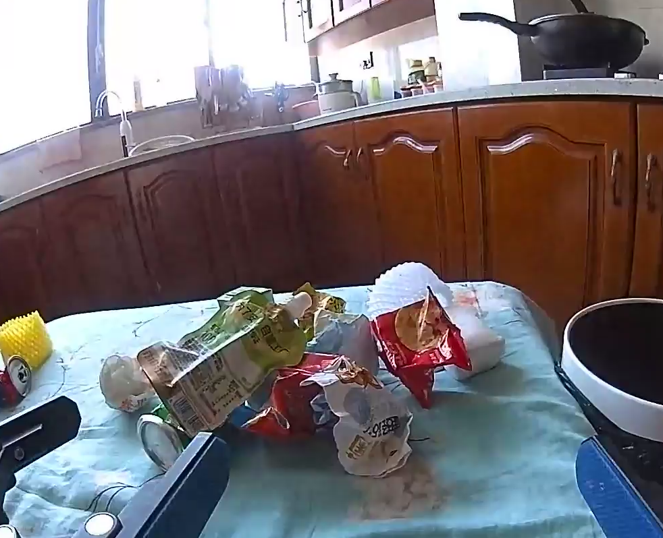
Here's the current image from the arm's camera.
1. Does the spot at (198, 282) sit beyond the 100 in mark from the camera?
no
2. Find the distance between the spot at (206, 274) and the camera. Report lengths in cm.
about 162.4 cm
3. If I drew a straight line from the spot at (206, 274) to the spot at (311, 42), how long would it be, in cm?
about 148.0 cm
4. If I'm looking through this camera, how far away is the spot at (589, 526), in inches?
about 6.2 in
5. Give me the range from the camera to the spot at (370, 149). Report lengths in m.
about 1.286 m
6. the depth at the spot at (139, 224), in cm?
about 146.4 cm
